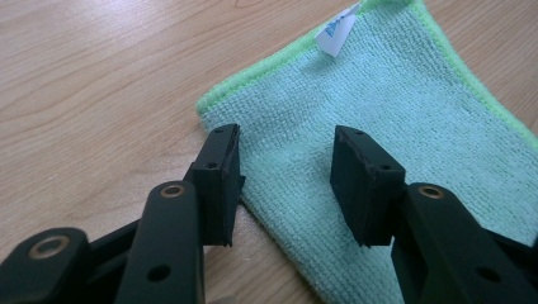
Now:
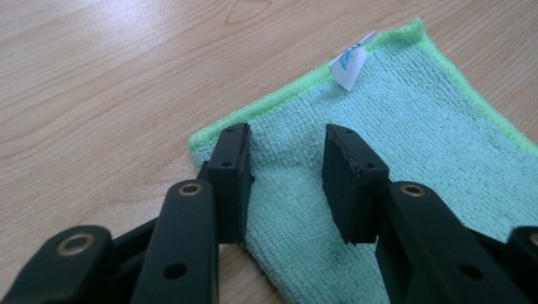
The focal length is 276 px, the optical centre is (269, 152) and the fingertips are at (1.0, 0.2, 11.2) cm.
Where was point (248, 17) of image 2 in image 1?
[256, 1]
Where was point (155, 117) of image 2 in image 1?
[170, 94]
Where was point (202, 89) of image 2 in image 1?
[214, 69]
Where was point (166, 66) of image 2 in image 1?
[179, 46]
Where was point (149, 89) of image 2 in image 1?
[163, 67]
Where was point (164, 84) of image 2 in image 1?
[177, 63]
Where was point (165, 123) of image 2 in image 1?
[180, 100]
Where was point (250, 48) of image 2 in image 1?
[259, 31]
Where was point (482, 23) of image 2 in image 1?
[479, 13]
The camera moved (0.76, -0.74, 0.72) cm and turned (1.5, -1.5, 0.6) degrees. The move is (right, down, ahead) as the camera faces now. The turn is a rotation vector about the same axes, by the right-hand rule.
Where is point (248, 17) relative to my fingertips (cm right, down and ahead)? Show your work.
Same point in image 1: (256, 1)
Lens distortion: small
With the camera's turn undone = (256, 1) rotated by (-1.5, 1.5, -0.6) degrees = (262, 11)
Parallax in x = 262 − 248 = 14 px
Pixels from centre = 262 − 269 = -7 px
Depth = (focal length × move right − pixels from centre × move ahead) / parallax = (276 × 0.76 − (-7) × 0.72) / 14 = (209.76 − (-5.04)) / 14 = 214.8 / 14 = 15.3 cm
Right of the camera = (x − centre x) × depth / focal length = (248 − 269) × 15.3 / 276 = -1.2 cm
Down from the camera = (y − centre y) × depth / focal length = (17 − 152) × 15.3 / 276 = -7.5 cm
Offset = (right, down, depth) − fingertips = (-1.2, -7.5, 15.3) − (1.0, 0.2, 11.2) = (-2.2, -7.7, 4.1) cm
Would closing now pinch that exact spot? no
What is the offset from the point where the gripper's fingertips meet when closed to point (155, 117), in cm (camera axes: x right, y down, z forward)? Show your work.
Same point in image 1: (170, 94)
Lens distortion: small
With the camera's turn undone = (170, 94) rotated by (-1.5, 1.5, -0.6) degrees = (178, 103)
Parallax in x = 178 − 155 = 23 px
Pixels from centre = 178 − 269 = -91 px
Depth = (focal length × move right − pixels from centre × move ahead) / parallax = (276 × 0.76 − (-91) × 0.72) / 23 = (209.76 − (-65.52)) / 23 = 275.28 / 23 = 12.0 cm
Right of the camera = (x − centre x) × depth / focal length = (155 − 269) × 12.0 / 276 = -5.0 cm
Down from the camera = (y − centre y) × depth / focal length = (117 − 152) × 12.0 / 276 = -1.5 cm
Offset = (right, down, depth) − fingertips = (-5.0, -1.5, 12.0) − (1.0, 0.2, 11.2) = (-6.0, -1.7, 0.8) cm
Would closing now pinch that exact spot? no
